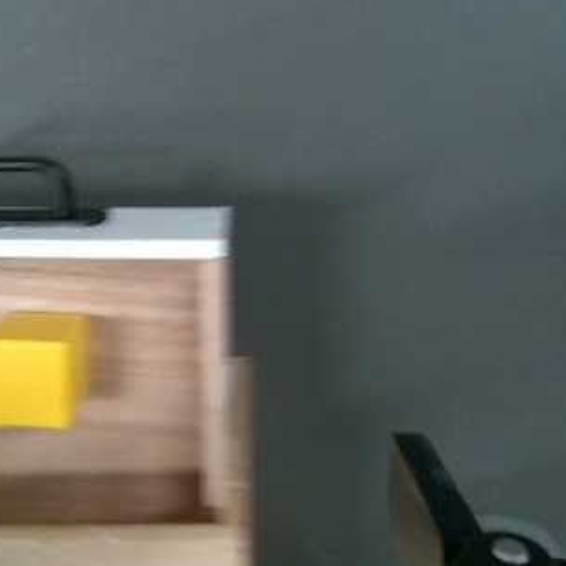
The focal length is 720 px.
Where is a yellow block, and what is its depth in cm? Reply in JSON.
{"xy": [34, 353], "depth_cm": 36.1}
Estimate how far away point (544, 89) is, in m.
0.490
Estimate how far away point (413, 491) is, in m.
0.128
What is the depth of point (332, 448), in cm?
55.8
